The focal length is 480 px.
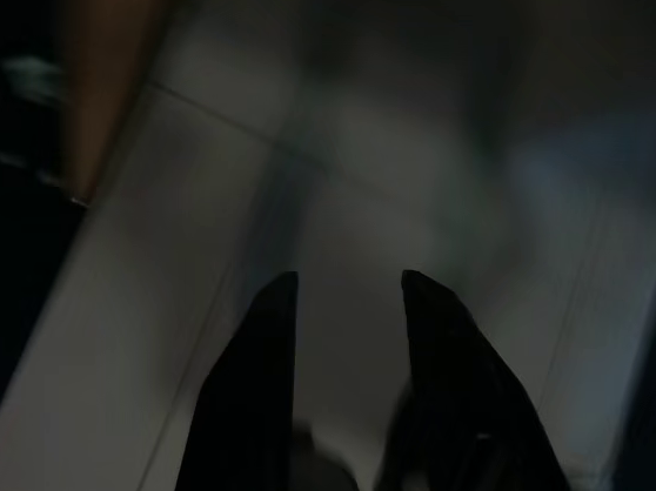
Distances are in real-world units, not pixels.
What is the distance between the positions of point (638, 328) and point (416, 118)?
1.728 ft

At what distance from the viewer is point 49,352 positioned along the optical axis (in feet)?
1.837

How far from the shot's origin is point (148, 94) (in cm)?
60.8

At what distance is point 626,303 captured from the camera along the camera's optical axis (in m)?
0.819

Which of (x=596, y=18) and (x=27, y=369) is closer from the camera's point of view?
(x=27, y=369)

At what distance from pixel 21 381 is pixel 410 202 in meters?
0.576

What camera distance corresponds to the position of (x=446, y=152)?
787mm

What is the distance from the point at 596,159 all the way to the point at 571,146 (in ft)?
0.171

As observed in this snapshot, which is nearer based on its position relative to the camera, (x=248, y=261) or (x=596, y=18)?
(x=248, y=261)

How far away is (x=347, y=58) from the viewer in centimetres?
78.4

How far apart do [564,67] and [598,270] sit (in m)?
0.352

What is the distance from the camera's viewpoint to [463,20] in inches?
31.70

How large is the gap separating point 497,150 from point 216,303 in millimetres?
517

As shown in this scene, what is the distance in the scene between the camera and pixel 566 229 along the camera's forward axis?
0.800 meters

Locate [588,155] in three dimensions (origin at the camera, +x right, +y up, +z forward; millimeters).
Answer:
(448, 155, 820)

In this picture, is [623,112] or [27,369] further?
[623,112]

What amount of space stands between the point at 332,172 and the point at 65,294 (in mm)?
388

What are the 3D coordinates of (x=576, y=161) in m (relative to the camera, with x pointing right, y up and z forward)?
(0.424, 0.144, 0.815)

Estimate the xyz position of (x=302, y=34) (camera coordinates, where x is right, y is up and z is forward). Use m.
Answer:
(-0.040, 0.340, 0.769)

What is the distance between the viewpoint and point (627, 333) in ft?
2.676

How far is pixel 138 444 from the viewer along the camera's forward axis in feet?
1.911
